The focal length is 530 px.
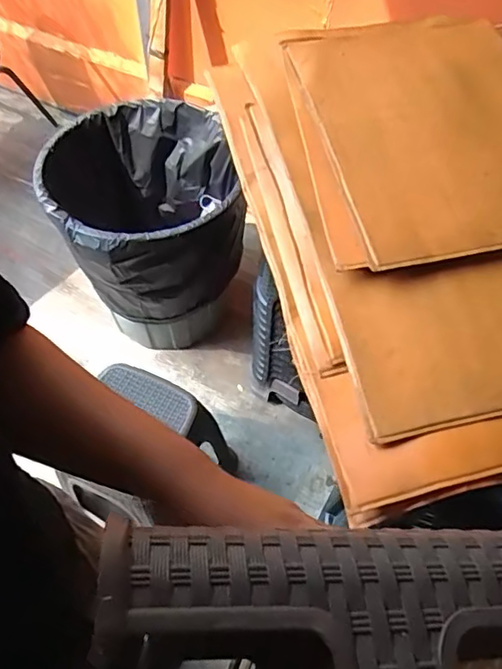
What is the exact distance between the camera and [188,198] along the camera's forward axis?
5.090ft

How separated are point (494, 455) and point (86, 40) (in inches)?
70.06

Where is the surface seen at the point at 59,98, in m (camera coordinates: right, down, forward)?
(-0.709, -0.876, 1.966)

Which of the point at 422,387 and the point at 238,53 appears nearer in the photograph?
the point at 422,387

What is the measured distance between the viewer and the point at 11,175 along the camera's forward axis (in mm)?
1925

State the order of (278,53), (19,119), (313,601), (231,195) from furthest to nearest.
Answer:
(19,119) > (231,195) > (278,53) > (313,601)

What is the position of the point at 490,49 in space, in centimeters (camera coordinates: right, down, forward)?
(39.3, -46.6, 86.9)

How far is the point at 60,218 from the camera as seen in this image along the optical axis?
1.21 metres

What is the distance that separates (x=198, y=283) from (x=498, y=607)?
3.859 ft

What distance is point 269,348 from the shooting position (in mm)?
1368

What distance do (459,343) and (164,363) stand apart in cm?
114.5

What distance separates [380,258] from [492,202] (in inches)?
7.90

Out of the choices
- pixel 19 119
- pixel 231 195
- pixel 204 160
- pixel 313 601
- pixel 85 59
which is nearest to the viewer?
pixel 313 601

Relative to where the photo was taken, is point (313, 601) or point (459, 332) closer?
point (313, 601)

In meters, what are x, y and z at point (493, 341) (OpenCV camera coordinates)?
(0.312, 0.009, 0.682)

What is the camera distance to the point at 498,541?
1.015 feet

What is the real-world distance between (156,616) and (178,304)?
1.22m

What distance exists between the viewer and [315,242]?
0.77 meters

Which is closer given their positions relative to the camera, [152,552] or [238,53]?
[152,552]

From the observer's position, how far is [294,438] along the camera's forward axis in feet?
5.24

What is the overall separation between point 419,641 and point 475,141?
2.400 feet

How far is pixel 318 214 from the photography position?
77.1 centimetres

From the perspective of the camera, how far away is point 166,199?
157.7cm
